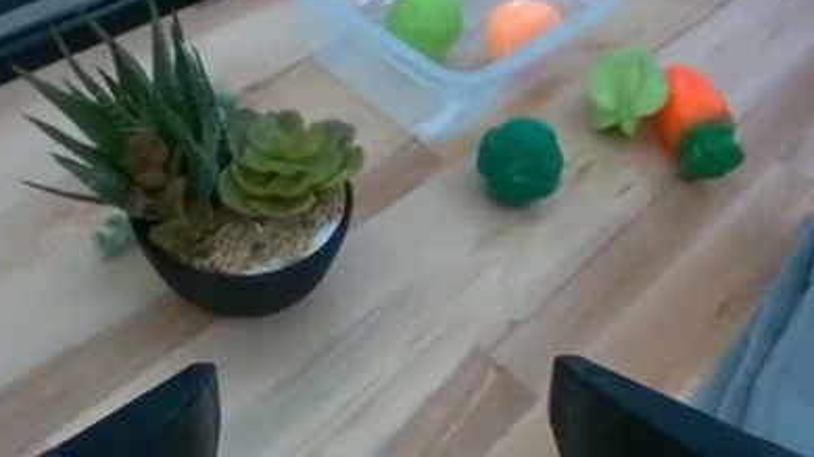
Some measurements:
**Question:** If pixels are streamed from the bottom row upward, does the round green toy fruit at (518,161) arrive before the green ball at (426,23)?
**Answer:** yes

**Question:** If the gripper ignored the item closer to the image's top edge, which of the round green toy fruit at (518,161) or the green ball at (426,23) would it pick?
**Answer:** the round green toy fruit

